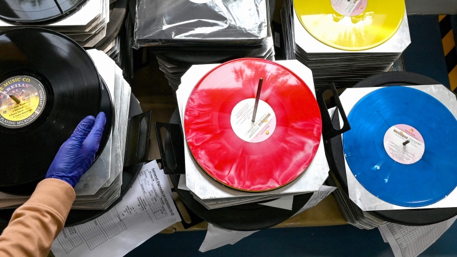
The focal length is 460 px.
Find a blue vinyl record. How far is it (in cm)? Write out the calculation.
Pixel: (405, 146)
Opposite edges: (354, 105), (454, 187)
Size in pixels = sqrt((454 - 354)^2 + (187 - 105)^2) = 129 px
Physical size ≈ 29.6 cm
Depth = focal length * physical size / size in pixels = 460 * 29.6 / 129 = 105.6 cm
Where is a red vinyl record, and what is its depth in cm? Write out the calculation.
Pixel: (248, 138)
Opposite edges: (189, 98), (316, 152)
Size in pixels = sqrt((316 - 189)^2 + (152 - 98)^2) = 138 px
Physical size ≈ 28.1 cm
Depth = focal length * physical size / size in pixels = 460 * 28.1 / 138 = 93.7 cm
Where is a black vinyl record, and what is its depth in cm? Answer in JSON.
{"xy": [15, 106], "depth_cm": 92.2}
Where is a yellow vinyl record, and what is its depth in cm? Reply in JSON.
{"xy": [348, 2], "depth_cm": 117.4}
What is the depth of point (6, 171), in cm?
86.4
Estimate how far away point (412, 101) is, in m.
1.085
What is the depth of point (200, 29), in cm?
105.7
